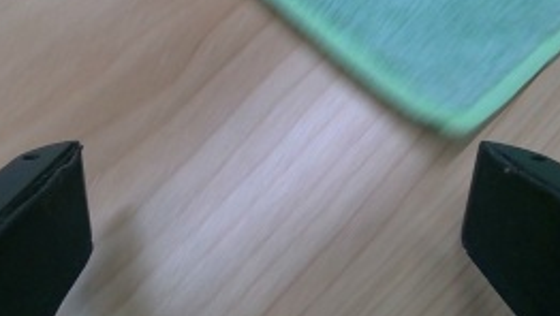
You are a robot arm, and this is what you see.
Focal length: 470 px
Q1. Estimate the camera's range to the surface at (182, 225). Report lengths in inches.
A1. 4.3 inches

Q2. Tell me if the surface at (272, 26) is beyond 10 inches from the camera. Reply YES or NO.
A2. NO

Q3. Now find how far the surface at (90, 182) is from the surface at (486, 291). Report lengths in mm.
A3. 97 millimetres

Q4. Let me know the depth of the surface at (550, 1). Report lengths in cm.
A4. 14.3 centimetres

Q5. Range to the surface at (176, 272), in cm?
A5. 10.5 centimetres

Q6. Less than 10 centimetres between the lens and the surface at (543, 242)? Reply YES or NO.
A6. YES

